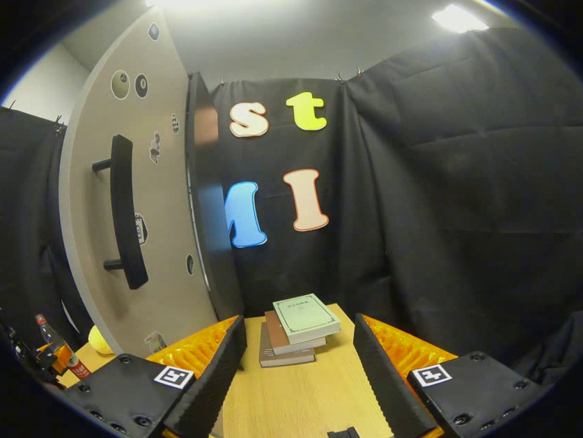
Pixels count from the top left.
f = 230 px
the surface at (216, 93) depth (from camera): 955 mm
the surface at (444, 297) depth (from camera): 680 mm
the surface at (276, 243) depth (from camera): 952 mm
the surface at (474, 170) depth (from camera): 540 mm
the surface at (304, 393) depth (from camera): 401 mm
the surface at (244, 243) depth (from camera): 917 mm
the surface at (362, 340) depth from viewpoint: 116 mm
